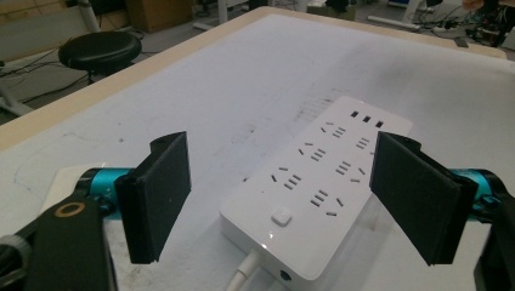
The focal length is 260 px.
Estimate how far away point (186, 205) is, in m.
0.23
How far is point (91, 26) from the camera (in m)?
1.53
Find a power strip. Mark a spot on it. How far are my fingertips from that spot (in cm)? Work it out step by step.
Where the fingertips would meet: at (280, 163), depth ≈ 11.4 cm
Power strip: at (290, 212), depth ≈ 19.7 cm
Forward = object depth - fingertip depth = 19.7 - 11.4 = 8.3 cm
Right of the fingertips ≈ 1.5 cm
Down from the fingertips ≈ 4.3 cm
Straight-line distance = sqrt(forward^2 + right^2 + down^2) = sqrt(8.3^2 + 1.5^2 + 4.3^2) = 9.5 cm
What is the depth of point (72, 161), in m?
0.27
